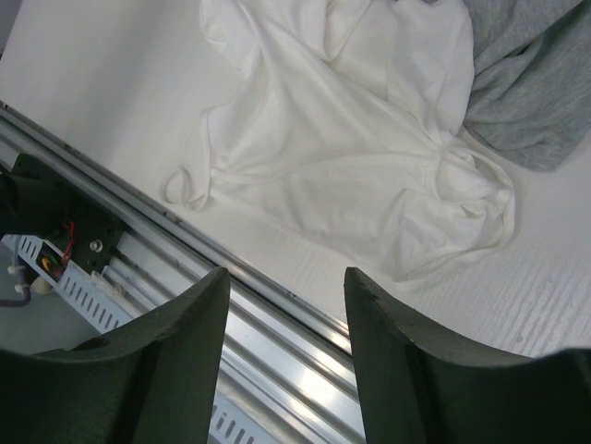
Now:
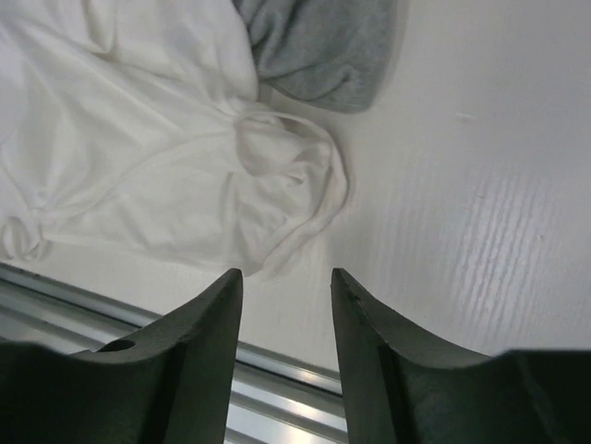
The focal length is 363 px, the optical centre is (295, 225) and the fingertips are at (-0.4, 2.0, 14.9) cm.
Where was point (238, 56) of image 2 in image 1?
[458, 98]
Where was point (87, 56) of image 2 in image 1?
[315, 60]
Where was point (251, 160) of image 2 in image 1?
[441, 186]
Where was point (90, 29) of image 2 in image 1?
[324, 39]
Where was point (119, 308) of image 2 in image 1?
[242, 270]
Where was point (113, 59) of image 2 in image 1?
[332, 67]
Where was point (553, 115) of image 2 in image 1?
out of view
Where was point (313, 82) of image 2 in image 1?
[509, 136]
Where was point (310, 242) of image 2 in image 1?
[460, 270]
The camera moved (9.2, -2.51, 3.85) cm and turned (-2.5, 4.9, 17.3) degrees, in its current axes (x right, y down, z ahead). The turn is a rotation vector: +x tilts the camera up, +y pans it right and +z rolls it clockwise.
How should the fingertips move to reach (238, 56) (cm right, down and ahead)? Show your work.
In image 1: (458, 98)
Lens distortion: small
Without the rotation = (458, 98) rotated by (2.5, -4.9, -17.3) degrees = (379, 46)
Shift in x = 379 - 238 = 141 px
Pixels from centre = 379 - 295 = 84 px
Depth = (focal length · move right - pixels from centre · move ahead) / shift = (363 · 9.2 - 84 · 3.85) / 141 = (3339.6 - 323.4) / 141 = 3016.2 / 141 = 21.4 cm
Right of the camera = (x - centre x) · depth / focal length = (238 - 295) · 21.4 / 363 = -3.4 cm
Down from the camera = (y - centre y) · depth / focal length = (56 - 225) · 21.4 / 363 = -10.0 cm
From the fingertips = (right, down, depth) - fingertips = (-3.4, -10.0, 21.4) - (-0.4, 2.0, 14.9) = (-3.0, -12.0, 6.5) cm
Would the fingertips close on that exact spot? no
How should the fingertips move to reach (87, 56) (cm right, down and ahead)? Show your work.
In image 1: (315, 60)
Lens distortion: small
Without the rotation = (315, 60) rotated by (2.5, -4.9, -17.3) degrees = (231, 46)
Shift in x = 231 - 87 = 144 px
Pixels from centre = 231 - 295 = -64 px
Depth = (focal length · move right - pixels from centre · move ahead) / shift = (363 · 9.2 - (-64) · 3.85) / 144 = (3339.6 - (-246.4)) / 144 = 3586 / 144 = 24.9 cm
Right of the camera ≈ -14.5 cm
Down from the camera ≈ -11.7 cm
From the fingertips = (right, down, depth) - fingertips = (-14.5, -11.7, 24.9) - (-0.4, 2.0, 14.9) = (-14.1, -13.7, 10.0) cm
Would the fingertips close on that exact spot? no
